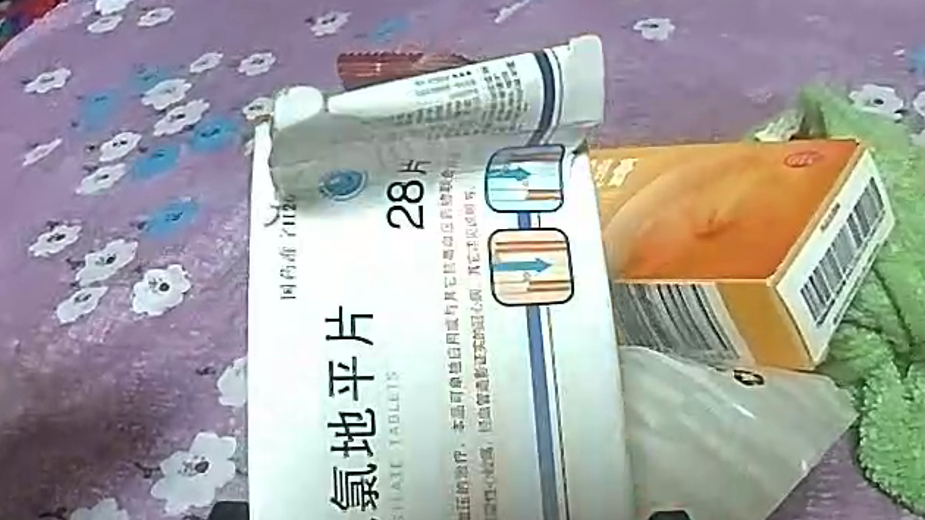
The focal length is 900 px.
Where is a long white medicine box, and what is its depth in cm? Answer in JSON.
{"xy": [448, 484], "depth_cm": 11.3}
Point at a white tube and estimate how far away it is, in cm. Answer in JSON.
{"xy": [463, 94], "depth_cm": 12.4}
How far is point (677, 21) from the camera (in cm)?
38.5
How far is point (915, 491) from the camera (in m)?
0.192
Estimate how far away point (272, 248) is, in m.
0.124
